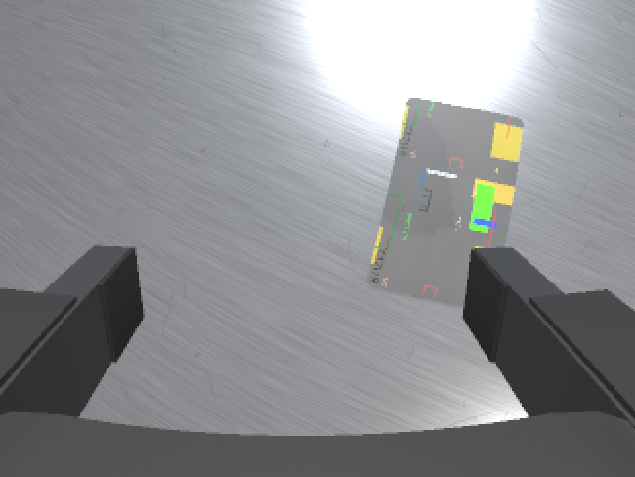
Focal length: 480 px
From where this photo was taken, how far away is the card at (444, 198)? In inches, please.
That's 7.9 inches.
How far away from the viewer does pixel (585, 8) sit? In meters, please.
0.198 meters or so.
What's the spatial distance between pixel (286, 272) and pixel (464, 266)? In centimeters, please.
Somewhere around 7.5 centimeters.
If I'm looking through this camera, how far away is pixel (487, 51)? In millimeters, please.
Approximately 204 millimeters.
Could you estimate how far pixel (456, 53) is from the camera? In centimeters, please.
About 20.7 centimeters from the camera.
